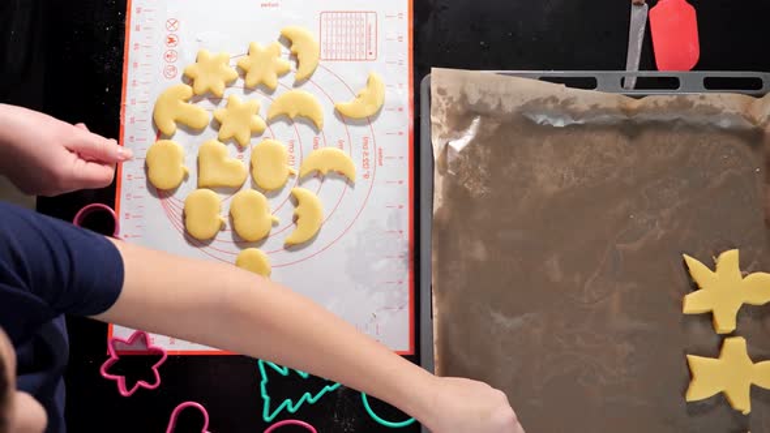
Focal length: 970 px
<question>Tell which is farther away: the spot at pixel (11, 144) or the star-shaped cookie dough at (210, 73).</question>
<answer>The star-shaped cookie dough at (210, 73).</answer>
<question>What's the z-distance of the cookie cutter at (118, 358) from the camera?</question>
<answer>105.4 cm.</answer>
<question>How far away from the viewer does the raw dough at (306, 217) sit?</question>
<answer>106.8 cm.</answer>
<question>What is the depth value of the spot at pixel (155, 221)?</question>
<answer>107.6 cm.</answer>
<question>Find the distance between the spot at pixel (608, 372) and the camera.</question>
<answer>101.3 cm.</answer>
<question>Find the depth of the spot at pixel (7, 260).</question>
<answer>72.7 cm.</answer>
